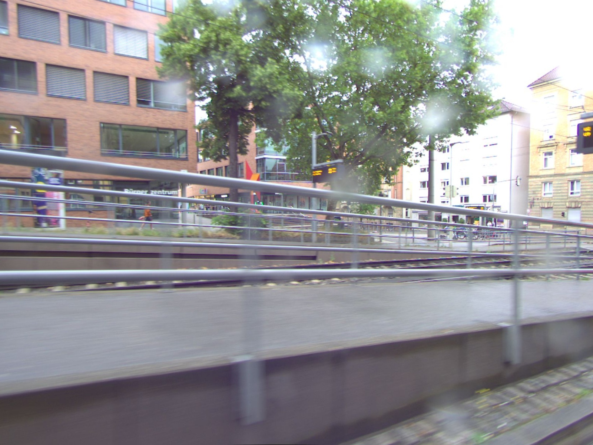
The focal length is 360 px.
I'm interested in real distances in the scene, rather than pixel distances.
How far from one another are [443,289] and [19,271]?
9.28m

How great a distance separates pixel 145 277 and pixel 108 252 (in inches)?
64.9

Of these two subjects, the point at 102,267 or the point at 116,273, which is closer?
the point at 116,273

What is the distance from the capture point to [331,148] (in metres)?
23.0

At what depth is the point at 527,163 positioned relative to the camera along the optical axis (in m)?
53.0

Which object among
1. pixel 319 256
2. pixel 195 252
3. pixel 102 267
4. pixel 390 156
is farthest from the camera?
pixel 390 156

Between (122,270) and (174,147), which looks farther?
(174,147)

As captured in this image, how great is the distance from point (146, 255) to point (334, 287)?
545cm

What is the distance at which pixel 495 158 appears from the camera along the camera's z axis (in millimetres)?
56754

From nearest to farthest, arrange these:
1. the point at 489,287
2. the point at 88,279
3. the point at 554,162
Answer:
the point at 489,287 → the point at 88,279 → the point at 554,162

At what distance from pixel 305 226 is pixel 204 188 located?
26.8m

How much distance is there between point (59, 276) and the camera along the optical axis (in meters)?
8.01

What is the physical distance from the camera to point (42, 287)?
751 centimetres

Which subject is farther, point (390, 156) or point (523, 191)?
point (523, 191)

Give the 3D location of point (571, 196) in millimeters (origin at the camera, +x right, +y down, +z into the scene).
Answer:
(35092, -3181, 48680)

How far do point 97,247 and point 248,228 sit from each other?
9.03 m

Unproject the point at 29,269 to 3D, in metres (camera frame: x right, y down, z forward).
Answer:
(-6.49, 1.10, 8.52)

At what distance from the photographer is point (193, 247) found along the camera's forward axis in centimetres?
1067

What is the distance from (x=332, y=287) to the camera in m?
8.07

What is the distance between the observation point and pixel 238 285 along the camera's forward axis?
26.7ft

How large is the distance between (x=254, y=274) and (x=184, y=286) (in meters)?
1.82

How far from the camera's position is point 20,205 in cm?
2213

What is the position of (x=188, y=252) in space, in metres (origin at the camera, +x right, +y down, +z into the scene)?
(-3.24, 0.85, 10.71)
